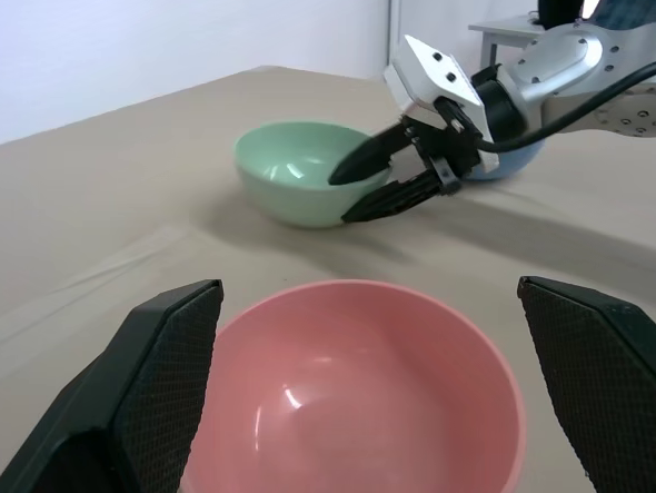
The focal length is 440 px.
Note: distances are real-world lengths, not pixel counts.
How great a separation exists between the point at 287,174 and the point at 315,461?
26.7 centimetres

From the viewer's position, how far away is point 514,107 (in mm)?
297

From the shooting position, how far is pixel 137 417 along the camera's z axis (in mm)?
61

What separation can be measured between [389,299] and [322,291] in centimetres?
3.6

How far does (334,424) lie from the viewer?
215mm

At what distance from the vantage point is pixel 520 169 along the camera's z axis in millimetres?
453

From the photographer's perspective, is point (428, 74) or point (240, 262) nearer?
point (428, 74)

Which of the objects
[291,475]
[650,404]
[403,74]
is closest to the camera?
[650,404]

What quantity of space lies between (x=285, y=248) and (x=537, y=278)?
10.34 inches

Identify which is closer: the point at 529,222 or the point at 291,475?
the point at 291,475

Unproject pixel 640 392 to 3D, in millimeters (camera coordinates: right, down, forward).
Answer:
(46, 21, 63)

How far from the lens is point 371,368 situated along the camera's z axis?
0.238m

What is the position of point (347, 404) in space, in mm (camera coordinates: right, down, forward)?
(10, 81, 224)

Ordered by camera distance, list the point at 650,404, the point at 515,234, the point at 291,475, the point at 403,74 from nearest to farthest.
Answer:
the point at 650,404 < the point at 291,475 < the point at 403,74 < the point at 515,234

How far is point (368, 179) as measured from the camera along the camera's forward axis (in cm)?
34.0

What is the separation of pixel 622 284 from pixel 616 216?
97 millimetres

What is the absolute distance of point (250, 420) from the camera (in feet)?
0.708

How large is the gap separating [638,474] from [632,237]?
341 mm

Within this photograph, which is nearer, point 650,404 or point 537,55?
point 650,404

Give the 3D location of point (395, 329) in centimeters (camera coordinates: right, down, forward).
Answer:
(3.6, 4.5, 23.4)

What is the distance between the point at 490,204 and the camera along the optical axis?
1.295 ft

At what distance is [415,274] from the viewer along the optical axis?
31.1 cm

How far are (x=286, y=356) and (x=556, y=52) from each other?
0.261 meters
